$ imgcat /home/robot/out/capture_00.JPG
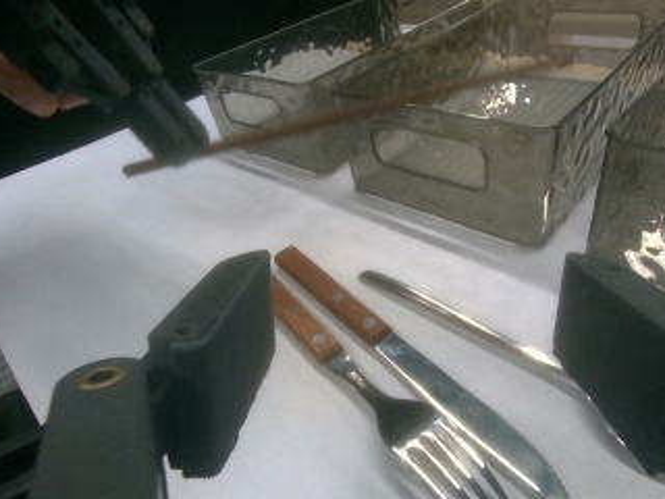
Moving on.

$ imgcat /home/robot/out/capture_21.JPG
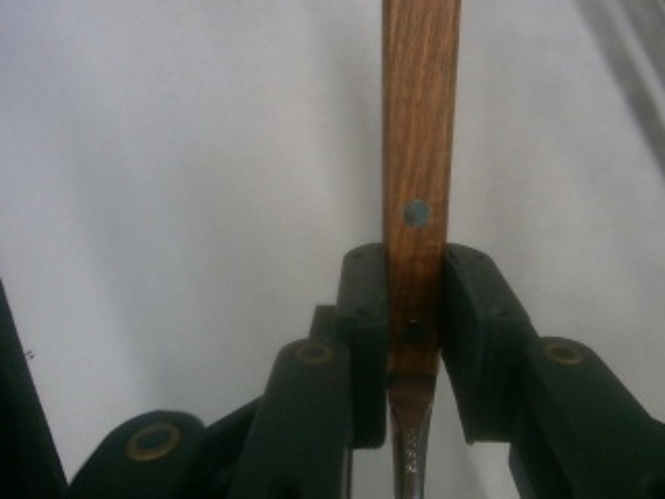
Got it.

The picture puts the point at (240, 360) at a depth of 14.8 cm.
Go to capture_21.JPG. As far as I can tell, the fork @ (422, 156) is 7.9 cm from the camera.
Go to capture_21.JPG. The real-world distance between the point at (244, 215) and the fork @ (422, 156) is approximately 8.5 cm.
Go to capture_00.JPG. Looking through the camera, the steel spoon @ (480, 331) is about 21.8 cm away.
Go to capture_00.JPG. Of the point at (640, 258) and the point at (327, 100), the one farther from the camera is the point at (327, 100).
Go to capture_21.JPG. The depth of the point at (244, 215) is 15.1 cm.
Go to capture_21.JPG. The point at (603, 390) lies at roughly 5.5 cm from the camera.
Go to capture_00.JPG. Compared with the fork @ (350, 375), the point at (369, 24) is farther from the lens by 34.2 cm.
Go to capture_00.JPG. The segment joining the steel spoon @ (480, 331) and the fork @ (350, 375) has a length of 6.8 cm.
